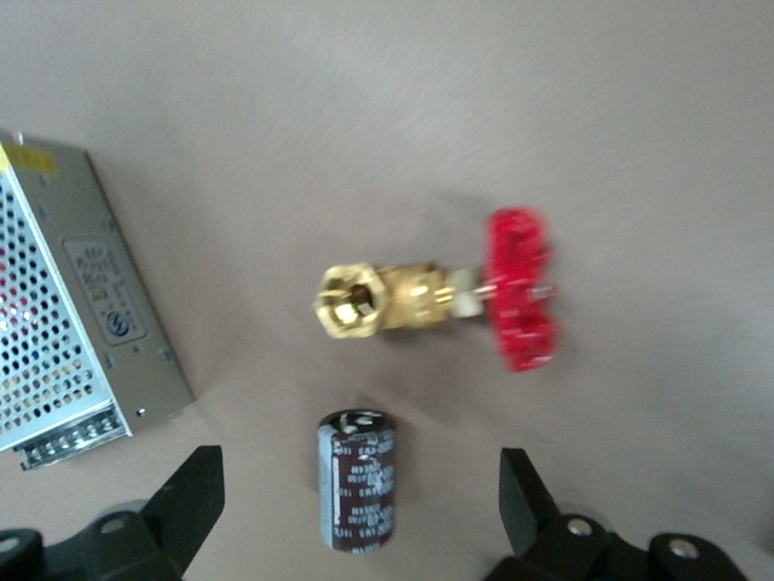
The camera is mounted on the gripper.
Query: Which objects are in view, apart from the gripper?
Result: A brass valve, a capacitor and a metal power supply
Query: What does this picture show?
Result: It shows a robot gripper's view of a few plumbing and electrical parts lying on a plain pale surface.
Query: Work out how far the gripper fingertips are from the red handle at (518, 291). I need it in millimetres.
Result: 85
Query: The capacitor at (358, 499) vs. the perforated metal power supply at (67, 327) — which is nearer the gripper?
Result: capacitor
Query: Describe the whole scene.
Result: Several hardware parts lie spread out on a plain, light grey surface. A brass valve with a red handle is near the middle, with a dark cylindrical capacitor below it and a perforated metal power supply at the left edge. Two black gripper fingers reach in from the bottom corners.
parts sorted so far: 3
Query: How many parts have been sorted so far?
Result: 3 parts
